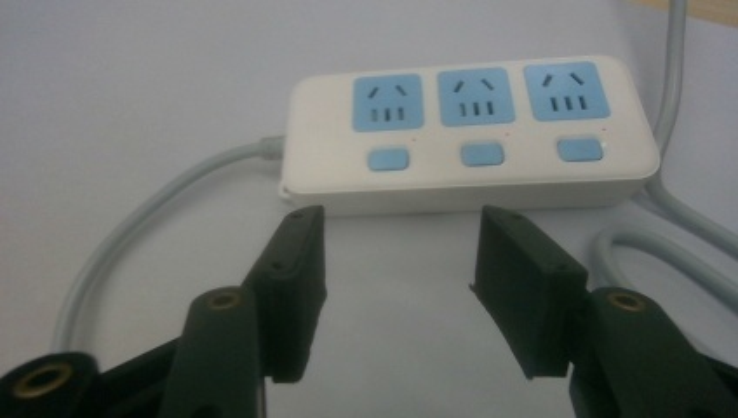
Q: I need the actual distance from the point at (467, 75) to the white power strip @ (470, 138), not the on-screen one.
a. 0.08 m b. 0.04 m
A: b. 0.04 m
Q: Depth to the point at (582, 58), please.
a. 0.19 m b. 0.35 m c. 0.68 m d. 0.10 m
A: a. 0.19 m
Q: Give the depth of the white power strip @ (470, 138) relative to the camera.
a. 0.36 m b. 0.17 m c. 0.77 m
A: b. 0.17 m
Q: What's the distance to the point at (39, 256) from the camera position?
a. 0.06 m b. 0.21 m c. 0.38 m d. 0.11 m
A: b. 0.21 m
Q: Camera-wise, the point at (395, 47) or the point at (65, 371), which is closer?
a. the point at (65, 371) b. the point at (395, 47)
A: a. the point at (65, 371)
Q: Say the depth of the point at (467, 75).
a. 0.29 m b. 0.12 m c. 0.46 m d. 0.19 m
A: d. 0.19 m
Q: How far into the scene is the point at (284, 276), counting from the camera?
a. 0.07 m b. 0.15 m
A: a. 0.07 m
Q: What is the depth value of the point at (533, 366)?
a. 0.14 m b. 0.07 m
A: b. 0.07 m
